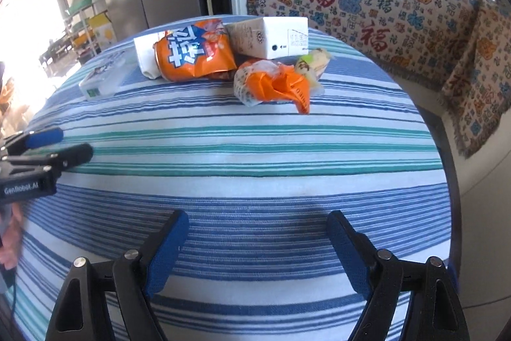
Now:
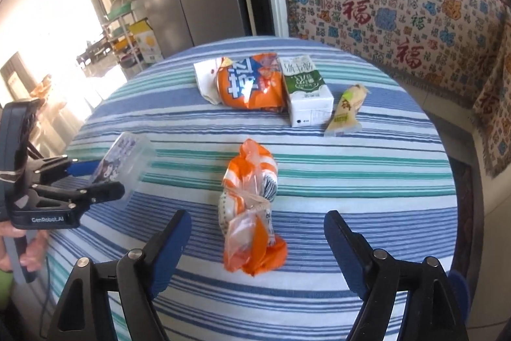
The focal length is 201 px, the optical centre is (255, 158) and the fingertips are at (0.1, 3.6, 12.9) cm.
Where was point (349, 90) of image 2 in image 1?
[308, 53]
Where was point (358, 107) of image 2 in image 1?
[319, 72]
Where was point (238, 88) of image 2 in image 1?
[181, 56]
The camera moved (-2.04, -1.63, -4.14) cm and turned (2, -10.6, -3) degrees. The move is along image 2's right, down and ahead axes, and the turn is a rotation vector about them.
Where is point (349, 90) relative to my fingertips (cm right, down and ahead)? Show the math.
Same point in image 1: (308, 53)
Lens distortion: too large to triangulate
Depth by eye: about 21.3 cm
Right of the camera: about 11.2 cm
Down from the camera: about -8.1 cm
Offset = (right, down, depth) - fingertips = (11.2, -8.1, 21.3) - (0.1, 3.6, 12.9) = (11.1, -11.7, 8.4) cm
Between the fingers? no
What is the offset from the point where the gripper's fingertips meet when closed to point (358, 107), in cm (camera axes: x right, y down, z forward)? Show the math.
Same point in image 1: (319, 72)
Lens distortion: large, but it mostly cancels out here
With the camera's turn undone = (319, 72) rotated by (-2, 10.6, 3) degrees = (366, 78)
Disparity in y = 78 - 107 = -29 px
Pixels from centre = 78 - 158 = -80 px
Depth = (focal length * move down - pixels from centre * move ahead) / disparity = (201 * (-1.63) - (-80) * (-4.14)) / (-29) = (-327.63 - 331.2) / (-29) = -658.83 / (-29) = 22.7 cm
Right of the camera: about 13.0 cm
Down from the camera: about -6.6 cm
Offset = (right, down, depth) - fingertips = (13.0, -6.6, 22.7) - (0.1, 3.6, 12.9) = (12.9, -10.2, 9.8) cm
Between the fingers? no
